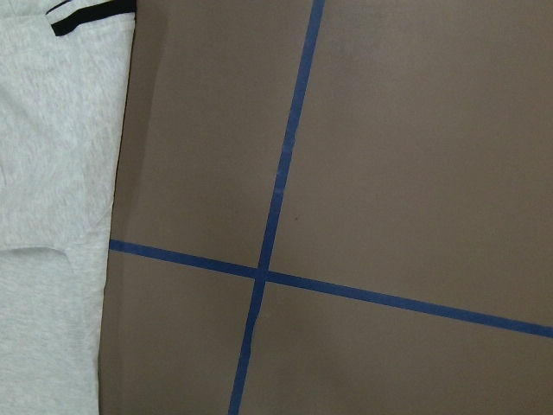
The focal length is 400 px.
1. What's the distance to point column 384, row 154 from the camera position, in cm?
35.3cm
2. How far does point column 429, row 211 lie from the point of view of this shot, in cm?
35.6cm
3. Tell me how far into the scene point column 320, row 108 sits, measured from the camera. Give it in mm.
352mm
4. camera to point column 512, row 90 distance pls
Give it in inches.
13.6in
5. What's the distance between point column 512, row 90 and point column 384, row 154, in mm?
123mm
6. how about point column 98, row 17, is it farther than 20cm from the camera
yes
